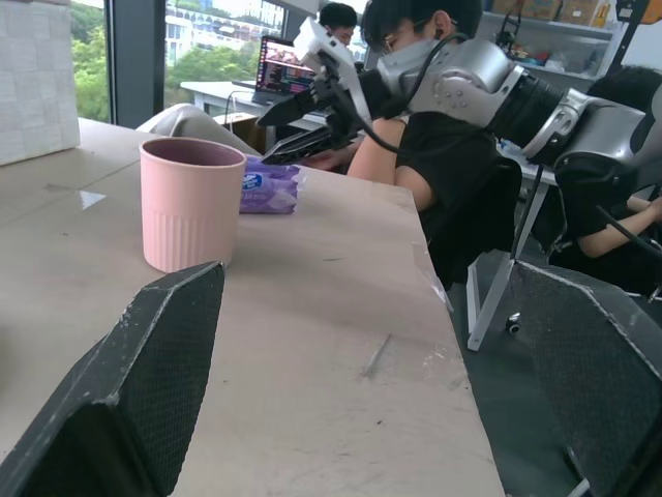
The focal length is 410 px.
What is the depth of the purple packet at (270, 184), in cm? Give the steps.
Physical span ≈ 5.5 cm
Endpoints: (268, 213), (272, 165)
Span in pixels = √((272 - 268)² + (213 - 165)²) = 48 px
Depth = focal length × physical span / span in pixels = 410 × 5.5 / 48 = 47.0 cm
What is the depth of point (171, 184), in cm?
29.4
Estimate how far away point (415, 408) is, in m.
0.259
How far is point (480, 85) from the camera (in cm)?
34.4
